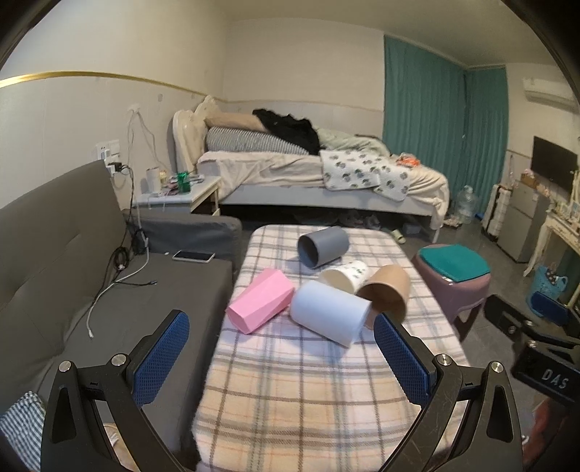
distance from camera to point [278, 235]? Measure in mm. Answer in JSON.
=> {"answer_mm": 591}
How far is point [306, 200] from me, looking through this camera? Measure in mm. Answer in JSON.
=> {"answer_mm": 1520}
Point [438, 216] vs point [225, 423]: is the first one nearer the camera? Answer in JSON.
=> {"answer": false}
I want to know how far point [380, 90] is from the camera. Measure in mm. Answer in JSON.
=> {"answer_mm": 2237}
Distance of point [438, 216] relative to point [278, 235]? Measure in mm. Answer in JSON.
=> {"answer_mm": 1543}
